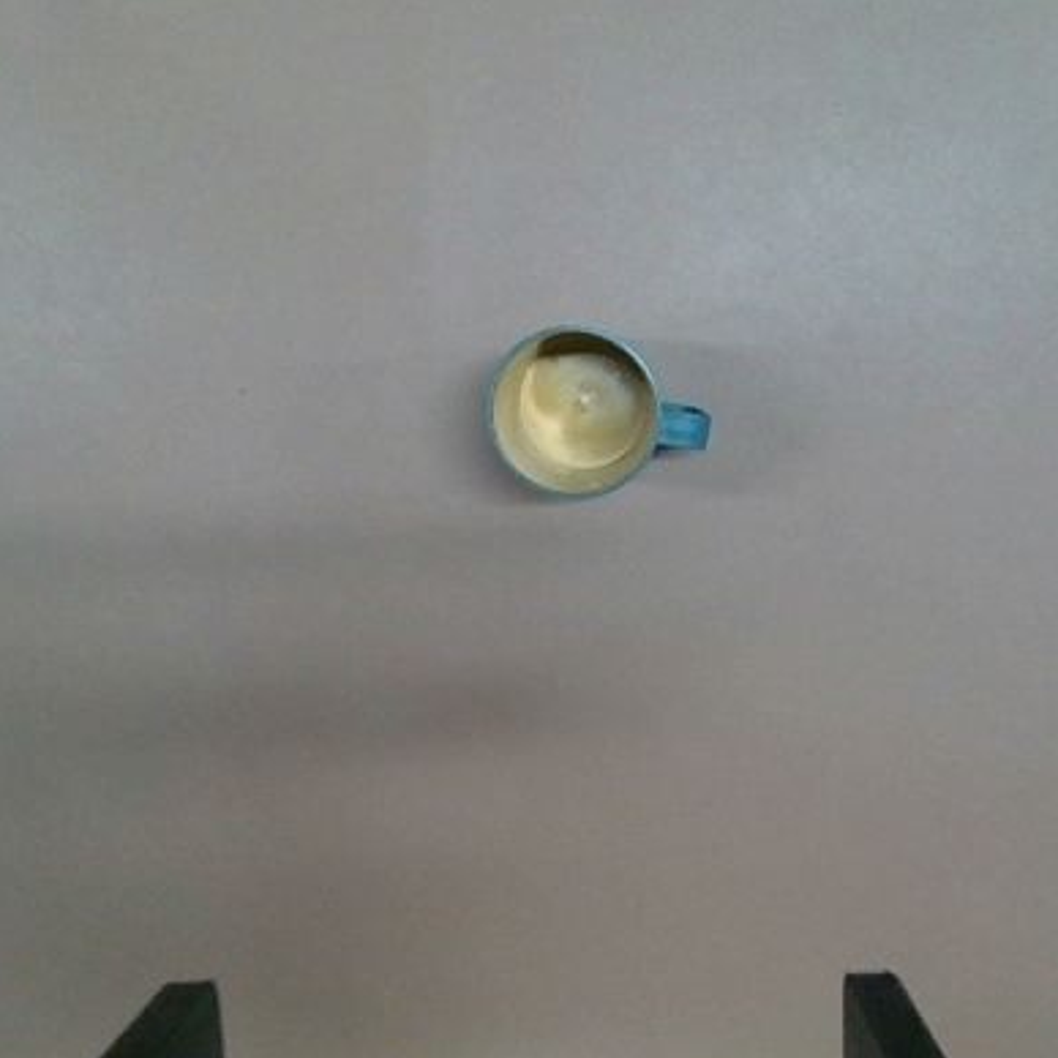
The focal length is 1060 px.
would the cup at <582, 418> be more than 5 centimeters across
Reply YES or NO.
YES.
Give the depth of the cup at <582, 418> relative to the camera.
59.2 centimeters.
